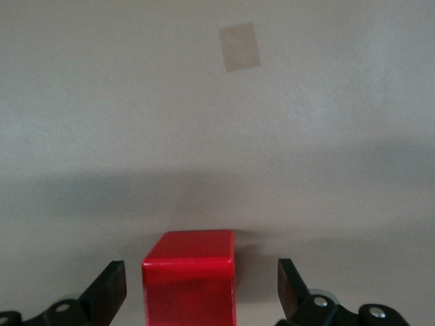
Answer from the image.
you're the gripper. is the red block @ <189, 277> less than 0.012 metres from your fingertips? no
